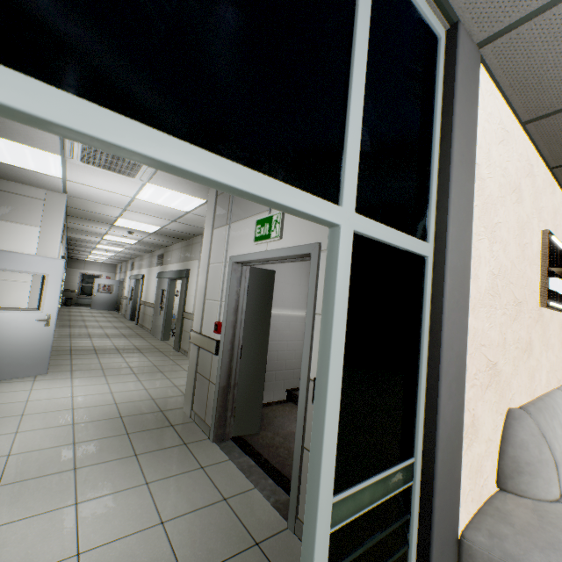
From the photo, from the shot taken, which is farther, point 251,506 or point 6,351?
point 6,351

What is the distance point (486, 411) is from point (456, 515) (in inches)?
26.1

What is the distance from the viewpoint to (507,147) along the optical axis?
212 cm

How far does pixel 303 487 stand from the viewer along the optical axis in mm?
2070

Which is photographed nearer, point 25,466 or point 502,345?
point 502,345

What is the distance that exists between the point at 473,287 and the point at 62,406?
491 centimetres

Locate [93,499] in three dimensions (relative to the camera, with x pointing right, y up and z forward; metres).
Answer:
(-1.47, -1.71, 2.21)

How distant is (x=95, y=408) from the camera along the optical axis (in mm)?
3812

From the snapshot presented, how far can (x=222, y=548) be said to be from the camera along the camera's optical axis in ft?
6.18

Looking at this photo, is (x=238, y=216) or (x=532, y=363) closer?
(x=532, y=363)

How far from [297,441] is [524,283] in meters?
2.30

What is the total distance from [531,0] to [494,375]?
213cm

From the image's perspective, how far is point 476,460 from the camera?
68.3 inches

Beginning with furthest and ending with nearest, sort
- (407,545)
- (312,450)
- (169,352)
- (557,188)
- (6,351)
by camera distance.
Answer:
(169,352)
(6,351)
(557,188)
(407,545)
(312,450)

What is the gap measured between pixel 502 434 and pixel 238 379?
2.55 m

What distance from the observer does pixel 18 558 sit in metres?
1.69

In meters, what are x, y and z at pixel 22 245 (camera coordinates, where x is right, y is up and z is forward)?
(-4.53, 0.62, 4.92)

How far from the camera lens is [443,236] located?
1.46 metres

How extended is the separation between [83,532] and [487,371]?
9.58 ft

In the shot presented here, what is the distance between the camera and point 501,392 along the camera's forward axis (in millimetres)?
2025

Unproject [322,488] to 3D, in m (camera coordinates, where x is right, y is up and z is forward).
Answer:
(0.15, -0.74, 1.00)

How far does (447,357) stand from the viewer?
4.68ft

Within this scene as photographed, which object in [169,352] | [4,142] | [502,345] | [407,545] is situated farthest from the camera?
[169,352]
